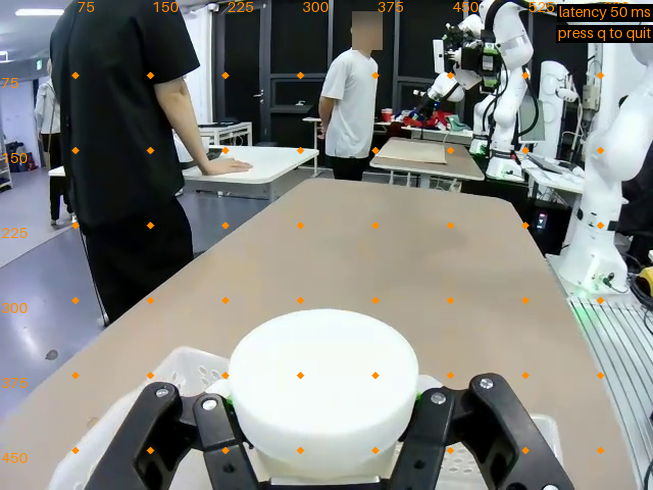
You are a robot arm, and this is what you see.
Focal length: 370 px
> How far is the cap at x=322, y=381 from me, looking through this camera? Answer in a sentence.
From where the picture was taken, the cap at x=322, y=381 is about 0.09m away.
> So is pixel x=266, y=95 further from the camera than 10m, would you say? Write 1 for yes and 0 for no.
0
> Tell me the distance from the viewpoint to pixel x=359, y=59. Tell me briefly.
Pixel x=359, y=59 is at a depth of 2.06m.
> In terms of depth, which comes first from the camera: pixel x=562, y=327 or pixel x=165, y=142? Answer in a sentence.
Between pixel x=562, y=327 and pixel x=165, y=142, the lens is nearest to pixel x=562, y=327.
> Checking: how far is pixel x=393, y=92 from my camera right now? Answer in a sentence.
Seen from the camera, pixel x=393, y=92 lies at a depth of 4.25m.
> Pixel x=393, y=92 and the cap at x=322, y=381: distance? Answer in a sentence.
The cap at x=322, y=381 lies at a distance from pixel x=393, y=92 of about 4.70m.
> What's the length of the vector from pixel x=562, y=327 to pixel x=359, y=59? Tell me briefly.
Measured point to point, pixel x=562, y=327 and pixel x=359, y=59 are 2.08m apart.
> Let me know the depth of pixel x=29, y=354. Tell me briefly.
The distance from the camera to pixel x=29, y=354 is 1.45m.
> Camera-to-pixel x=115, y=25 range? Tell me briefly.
Pixel x=115, y=25 sits 0.69m from the camera.
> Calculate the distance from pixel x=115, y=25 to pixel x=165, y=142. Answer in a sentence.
The segment joining pixel x=115, y=25 and pixel x=165, y=142 has a length of 0.38m.
